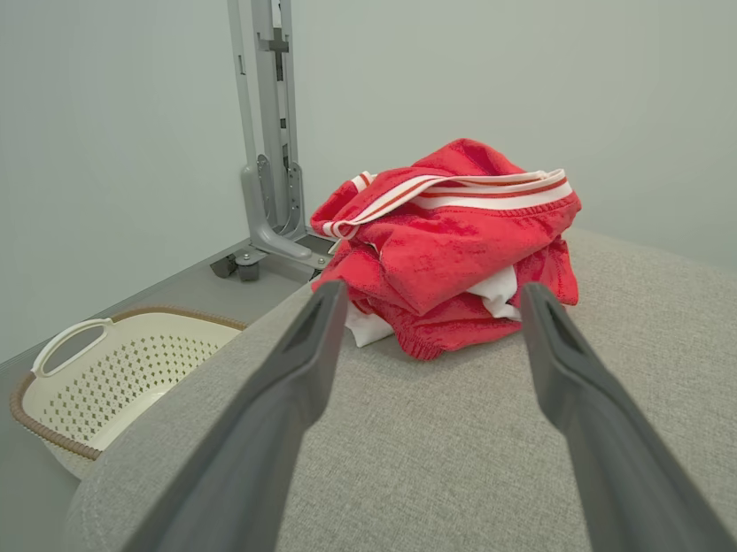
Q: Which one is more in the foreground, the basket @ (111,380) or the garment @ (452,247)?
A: The garment is closer to the camera.
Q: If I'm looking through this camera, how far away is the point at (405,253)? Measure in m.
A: Estimated at 0.249 meters.
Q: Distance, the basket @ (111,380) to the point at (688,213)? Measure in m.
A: approx 0.969 meters
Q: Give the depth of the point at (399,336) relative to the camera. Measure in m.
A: 0.280 meters.
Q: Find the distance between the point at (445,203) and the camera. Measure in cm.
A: Its depth is about 27.7 centimeters.
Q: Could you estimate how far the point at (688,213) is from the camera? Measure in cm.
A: The camera is 66.9 centimeters from the point at (688,213).
